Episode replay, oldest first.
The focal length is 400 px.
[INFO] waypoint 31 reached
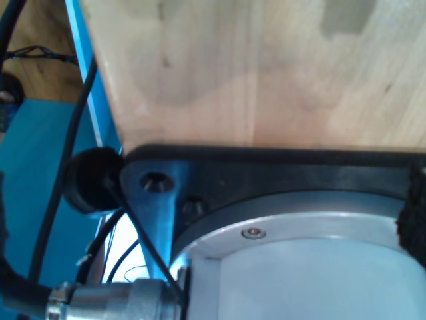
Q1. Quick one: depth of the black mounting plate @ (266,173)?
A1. 0.131 metres

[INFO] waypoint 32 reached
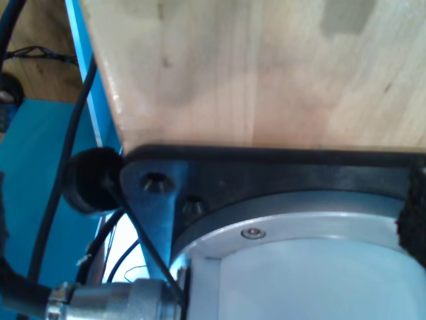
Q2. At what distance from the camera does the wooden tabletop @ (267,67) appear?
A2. 0.107 metres

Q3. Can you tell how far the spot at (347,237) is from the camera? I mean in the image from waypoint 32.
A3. 0.137 metres

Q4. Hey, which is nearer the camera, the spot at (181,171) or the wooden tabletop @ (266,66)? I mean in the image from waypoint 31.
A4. The wooden tabletop @ (266,66)

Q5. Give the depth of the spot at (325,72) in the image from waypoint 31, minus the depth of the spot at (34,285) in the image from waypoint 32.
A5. -0.056 metres

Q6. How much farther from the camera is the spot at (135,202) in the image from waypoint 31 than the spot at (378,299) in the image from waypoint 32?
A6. 0.025 metres

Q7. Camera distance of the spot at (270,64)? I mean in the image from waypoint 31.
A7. 0.106 metres

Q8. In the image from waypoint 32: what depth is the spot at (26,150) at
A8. 1.250 metres

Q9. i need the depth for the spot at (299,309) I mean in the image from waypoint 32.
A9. 0.123 metres

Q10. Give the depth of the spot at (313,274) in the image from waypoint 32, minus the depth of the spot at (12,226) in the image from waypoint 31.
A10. -0.979 metres

